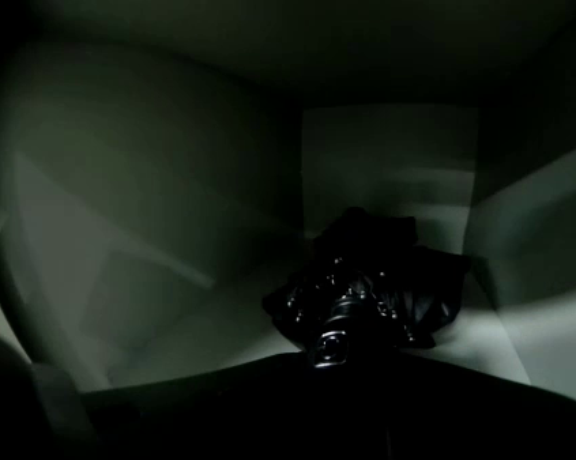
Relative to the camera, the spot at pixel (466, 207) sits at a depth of 23 centimeters.
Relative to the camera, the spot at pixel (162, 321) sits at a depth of 17 centimeters.
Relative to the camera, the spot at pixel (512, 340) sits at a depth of 8 centimeters.
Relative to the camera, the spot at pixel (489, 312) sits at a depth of 12 centimeters.
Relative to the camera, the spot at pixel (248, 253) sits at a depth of 26 centimeters.
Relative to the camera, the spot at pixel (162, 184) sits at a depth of 16 centimeters.
